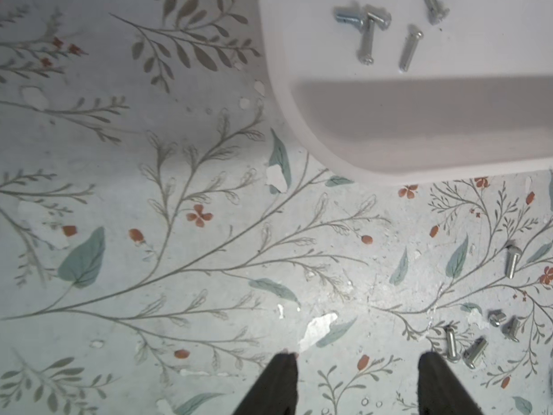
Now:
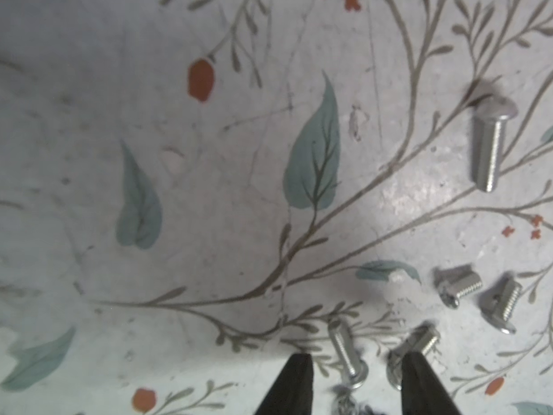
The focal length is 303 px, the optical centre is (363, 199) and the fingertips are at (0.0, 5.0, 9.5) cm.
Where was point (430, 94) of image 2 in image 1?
[494, 242]
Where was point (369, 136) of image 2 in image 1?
[475, 254]
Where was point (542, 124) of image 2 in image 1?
[527, 256]
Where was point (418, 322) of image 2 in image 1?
[478, 336]
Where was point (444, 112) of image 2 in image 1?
[498, 248]
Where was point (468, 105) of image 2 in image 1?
[505, 247]
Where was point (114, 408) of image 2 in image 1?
[349, 365]
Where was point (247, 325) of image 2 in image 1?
[416, 326]
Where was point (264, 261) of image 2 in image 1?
[431, 296]
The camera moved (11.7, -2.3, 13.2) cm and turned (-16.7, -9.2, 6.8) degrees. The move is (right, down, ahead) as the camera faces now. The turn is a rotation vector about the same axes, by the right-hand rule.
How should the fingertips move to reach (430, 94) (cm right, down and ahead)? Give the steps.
Same point in image 1: (494, 242)
Lens distortion: small
Without the rotation = (494, 242) rotated by (16.7, 9.2, -6.8) degrees = (558, 132)
Parallax in x = 558 − 430 = 128 px
Pixels from centre = 558 − 363 = 195 px
Depth = (focal length × move right − pixels from centre × move ahead) / parallax = (303 × 11.7 − 195 × 13.2) / 128 = (3545.1 − 2574) / 128 = 971.1 / 128 = 7.6 cm
Right of the camera ≈ 1.7 cm
Down from the camera ≈ -2.5 cm
Offset = (right, down, depth) − fingertips = (1.7, -2.5, 7.6) − (0.0, 5.0, 9.5) = (1.7, -7.5, -1.9) cm
Between the fingers? no
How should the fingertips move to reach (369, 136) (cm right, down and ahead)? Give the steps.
Same point in image 1: (475, 254)
Lens distortion: small
Without the rotation = (475, 254) rotated by (16.7, 9.2, -6.8) degrees = (535, 148)
Parallax in x = 535 − 369 = 166 px
Pixels from centre = 535 − 363 = 172 px
Depth = (focal length × move right − pixels from centre × move ahead) / parallax = (303 × 11.7 − 172 × 13.2) / 166 = (3545.1 − 2270.4) / 166 = 1274.7 / 166 = 7.7 cm
Right of the camera = (x − centre x) × depth / focal length = (369 − 363) × 7.7 / 303 = 0.2 cm
Down from the camera = (y − centre y) × depth / focal length = (136 − 199) × 7.7 / 303 = -1.6 cm
Offset = (right, down, depth) − fingertips = (0.2, -1.6, 7.7) − (0.0, 5.0, 9.5) = (0.2, -6.6, -1.8) cm
Between the fingers? no
